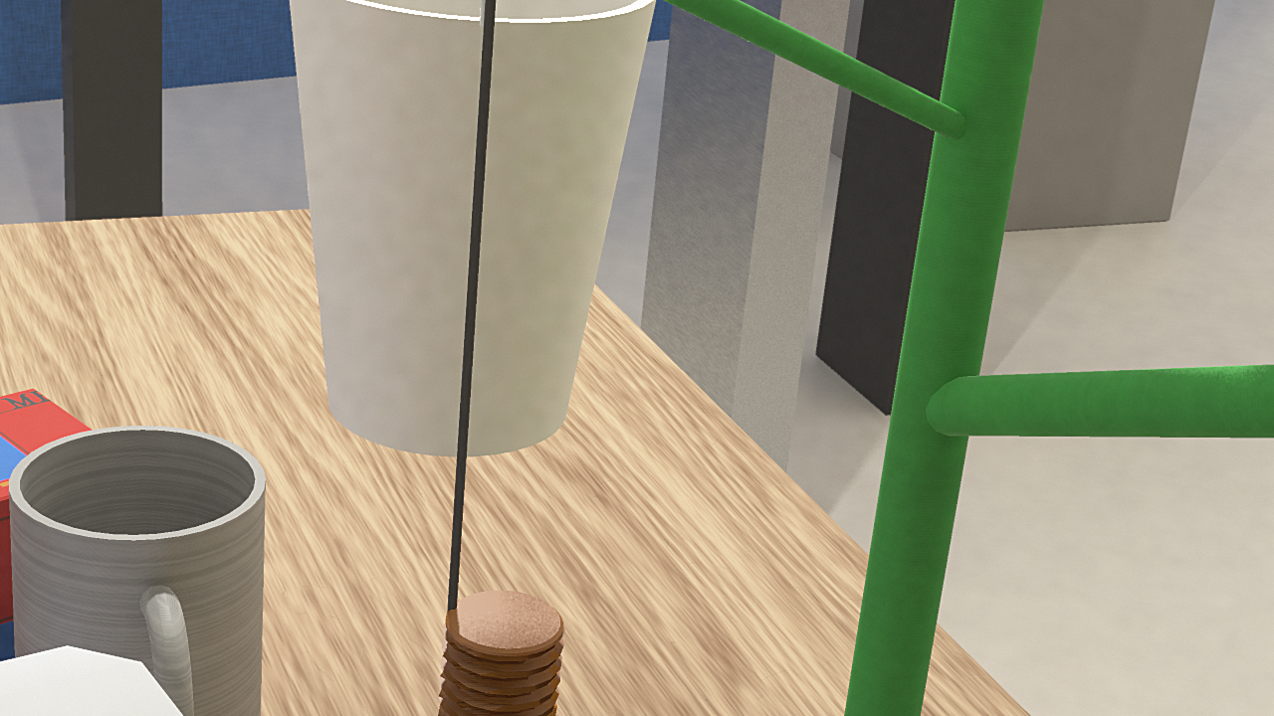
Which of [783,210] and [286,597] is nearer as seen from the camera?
[286,597]

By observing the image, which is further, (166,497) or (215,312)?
(215,312)

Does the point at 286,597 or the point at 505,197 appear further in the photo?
the point at 286,597

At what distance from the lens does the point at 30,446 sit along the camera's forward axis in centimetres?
64.6

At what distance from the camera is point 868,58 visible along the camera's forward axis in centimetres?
246.1

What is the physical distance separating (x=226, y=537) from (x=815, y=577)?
0.281 m

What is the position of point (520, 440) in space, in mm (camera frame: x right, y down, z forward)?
(-29, 20, 496)

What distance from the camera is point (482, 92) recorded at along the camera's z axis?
29.6 cm

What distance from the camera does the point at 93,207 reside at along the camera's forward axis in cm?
239.9

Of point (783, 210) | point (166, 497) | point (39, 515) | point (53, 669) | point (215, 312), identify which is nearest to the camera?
point (53, 669)

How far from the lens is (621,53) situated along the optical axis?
0.459 m

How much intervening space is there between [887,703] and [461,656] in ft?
0.448

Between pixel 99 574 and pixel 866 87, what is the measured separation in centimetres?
29.2

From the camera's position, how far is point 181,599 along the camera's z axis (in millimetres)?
563

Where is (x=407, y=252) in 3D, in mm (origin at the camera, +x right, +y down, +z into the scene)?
(-52, -24, 464)

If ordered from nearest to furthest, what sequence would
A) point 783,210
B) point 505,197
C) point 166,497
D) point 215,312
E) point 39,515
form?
1. point 505,197
2. point 39,515
3. point 166,497
4. point 215,312
5. point 783,210

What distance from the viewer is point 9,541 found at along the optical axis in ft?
2.034

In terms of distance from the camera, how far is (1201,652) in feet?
6.685

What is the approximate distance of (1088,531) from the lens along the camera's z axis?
7.416ft

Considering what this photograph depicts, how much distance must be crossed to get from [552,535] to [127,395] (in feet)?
0.685

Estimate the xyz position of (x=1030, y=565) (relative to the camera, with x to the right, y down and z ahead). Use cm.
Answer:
(42.2, 22.2, 217.5)

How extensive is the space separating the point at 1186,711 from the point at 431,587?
135.6cm

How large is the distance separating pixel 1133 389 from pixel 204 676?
32.1cm
